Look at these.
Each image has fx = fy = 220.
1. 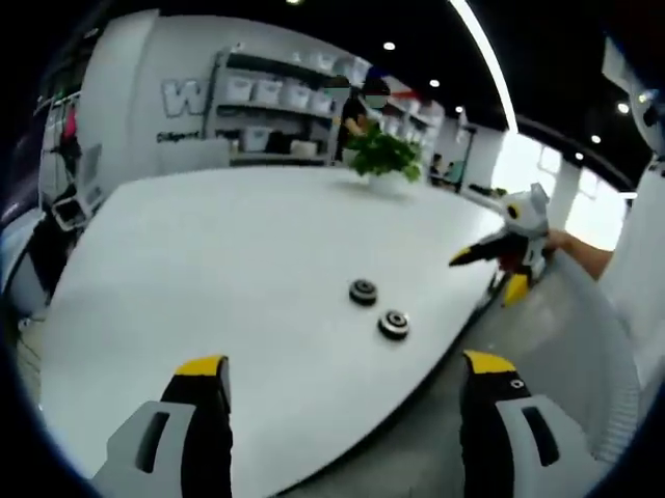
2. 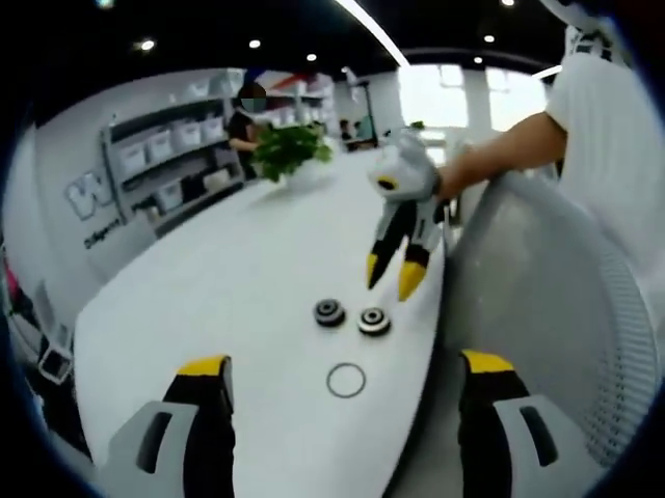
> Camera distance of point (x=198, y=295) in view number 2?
40.0 centimetres.
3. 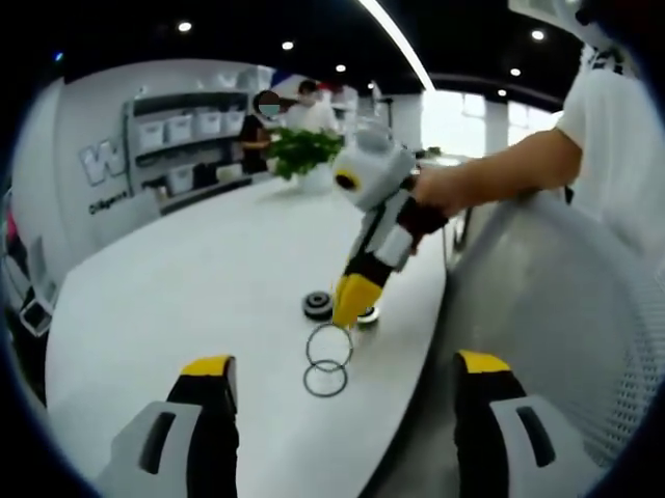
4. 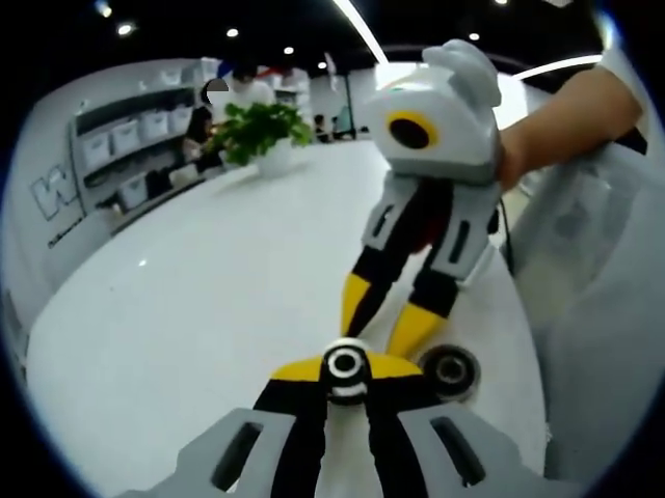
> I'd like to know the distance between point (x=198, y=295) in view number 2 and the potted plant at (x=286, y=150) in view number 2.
63.8 centimetres.
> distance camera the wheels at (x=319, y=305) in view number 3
26.7 centimetres.
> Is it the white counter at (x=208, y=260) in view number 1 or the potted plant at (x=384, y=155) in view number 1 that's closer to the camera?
The white counter.
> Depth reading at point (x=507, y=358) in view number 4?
11.5 centimetres.
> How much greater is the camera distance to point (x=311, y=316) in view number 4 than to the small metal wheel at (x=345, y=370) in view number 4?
6.5 centimetres.
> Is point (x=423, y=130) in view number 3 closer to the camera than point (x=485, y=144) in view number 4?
Nope.
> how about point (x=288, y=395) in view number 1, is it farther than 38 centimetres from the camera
Nope.
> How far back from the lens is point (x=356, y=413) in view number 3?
16.1 centimetres.
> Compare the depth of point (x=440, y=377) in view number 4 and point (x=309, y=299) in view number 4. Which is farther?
Point (x=309, y=299) in view number 4.
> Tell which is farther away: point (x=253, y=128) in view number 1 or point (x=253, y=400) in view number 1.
Point (x=253, y=128) in view number 1.
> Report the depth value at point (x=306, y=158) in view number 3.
81.8 centimetres.
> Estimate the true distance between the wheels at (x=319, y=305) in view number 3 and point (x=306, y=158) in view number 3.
72.0 centimetres.
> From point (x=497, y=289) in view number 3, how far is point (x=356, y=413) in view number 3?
22.0 centimetres.
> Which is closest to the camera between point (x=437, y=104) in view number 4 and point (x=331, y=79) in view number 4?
Point (x=437, y=104) in view number 4.
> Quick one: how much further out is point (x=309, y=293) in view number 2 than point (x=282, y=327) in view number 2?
5.6 centimetres.
